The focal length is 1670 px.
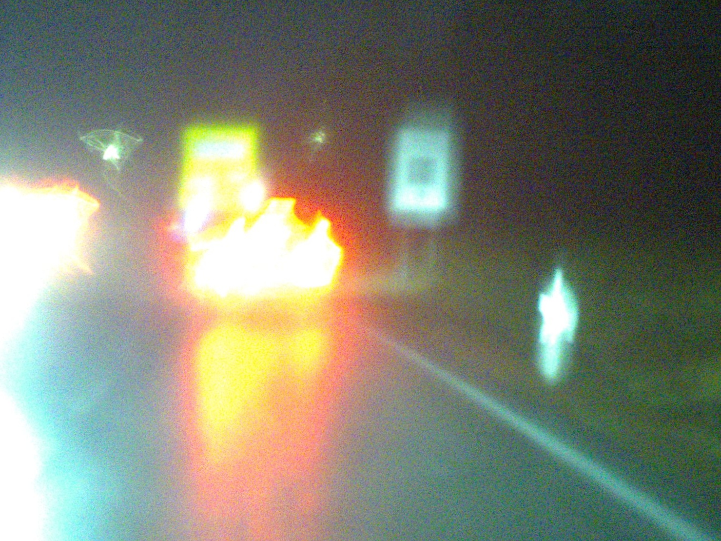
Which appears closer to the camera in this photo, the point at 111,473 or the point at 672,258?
the point at 111,473

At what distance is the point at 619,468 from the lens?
985 centimetres

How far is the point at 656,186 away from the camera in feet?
103

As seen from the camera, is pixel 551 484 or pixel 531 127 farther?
pixel 531 127

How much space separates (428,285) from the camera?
36.1 m

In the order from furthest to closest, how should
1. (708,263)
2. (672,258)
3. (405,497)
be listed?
(672,258)
(708,263)
(405,497)

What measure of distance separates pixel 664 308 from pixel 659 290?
182 centimetres

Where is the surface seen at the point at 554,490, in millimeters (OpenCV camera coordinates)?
(1119, 1265, 9694)

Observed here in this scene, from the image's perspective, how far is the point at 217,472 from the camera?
10357mm

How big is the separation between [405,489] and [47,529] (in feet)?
7.72

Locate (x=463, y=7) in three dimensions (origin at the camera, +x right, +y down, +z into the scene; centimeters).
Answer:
(219, -556, 3563)

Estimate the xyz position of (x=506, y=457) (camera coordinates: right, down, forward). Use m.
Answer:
(0.97, 1.24, 11.14)

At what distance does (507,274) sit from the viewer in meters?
36.9

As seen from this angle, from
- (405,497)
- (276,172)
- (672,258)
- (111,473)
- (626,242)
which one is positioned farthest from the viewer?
(276,172)

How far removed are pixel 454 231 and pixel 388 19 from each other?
187 inches

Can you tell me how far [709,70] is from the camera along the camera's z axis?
2630cm

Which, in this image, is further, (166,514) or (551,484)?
(551,484)

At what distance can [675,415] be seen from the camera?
13.6 meters

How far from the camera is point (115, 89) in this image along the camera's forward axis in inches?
3135

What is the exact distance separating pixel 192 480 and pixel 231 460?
3.99 ft

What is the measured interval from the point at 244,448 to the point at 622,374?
7.74 metres

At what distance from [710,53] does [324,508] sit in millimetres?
18103

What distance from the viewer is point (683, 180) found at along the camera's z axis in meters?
30.2
